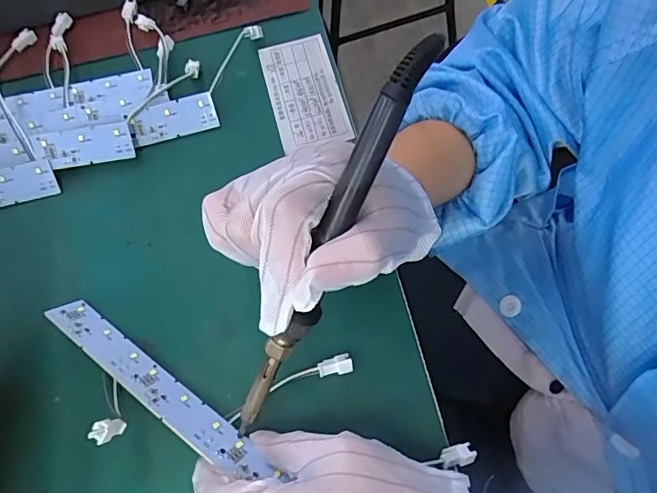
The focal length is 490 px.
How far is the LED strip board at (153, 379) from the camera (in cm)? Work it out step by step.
Opposite edges: (57, 306), (261, 478)
True span parallel to the image plane: about 14.6 cm
Span in the image = sqrt((261 - 57)^2 + (478 - 306)^2) = 267 px
Depth = focal length * true span / span in the image = 490 * 14.6 / 267 = 26.8 cm
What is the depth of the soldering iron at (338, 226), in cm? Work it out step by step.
Opposite edges: (424, 38), (241, 437)
True span parallel to the image plane: about 19.8 cm
Span in the image = sqrt((424 - 241)^2 + (437 - 38)^2) = 439 px
Depth = focal length * true span / span in the image = 490 * 19.8 / 439 = 22.1 cm
